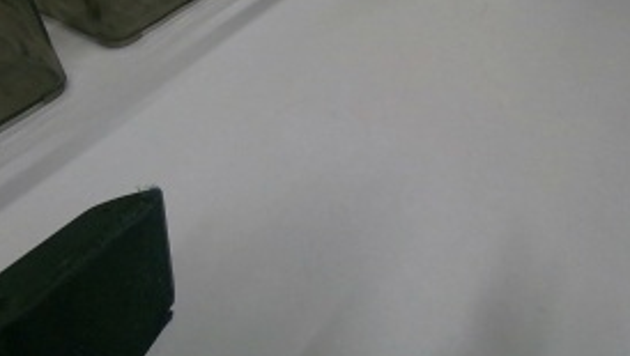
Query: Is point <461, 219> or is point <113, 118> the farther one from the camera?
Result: Point <113, 118>.
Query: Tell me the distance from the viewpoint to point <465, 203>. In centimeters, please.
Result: 16.9 cm.
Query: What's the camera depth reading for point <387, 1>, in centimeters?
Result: 25.1 cm.
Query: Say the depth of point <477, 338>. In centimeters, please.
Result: 13.8 cm.
